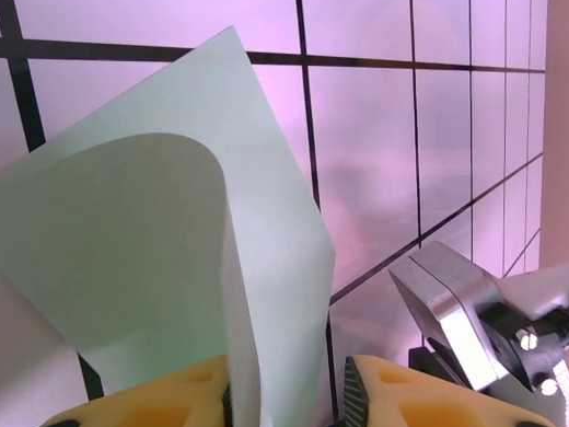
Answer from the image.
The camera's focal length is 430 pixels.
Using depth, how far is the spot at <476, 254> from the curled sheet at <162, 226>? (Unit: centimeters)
around 30.5 centimetres

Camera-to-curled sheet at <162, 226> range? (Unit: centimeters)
around 11.7 centimetres

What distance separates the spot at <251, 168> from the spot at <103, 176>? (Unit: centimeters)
around 5.3 centimetres

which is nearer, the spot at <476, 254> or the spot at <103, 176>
the spot at <103, 176>

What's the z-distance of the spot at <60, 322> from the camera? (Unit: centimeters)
around 10.1 centimetres

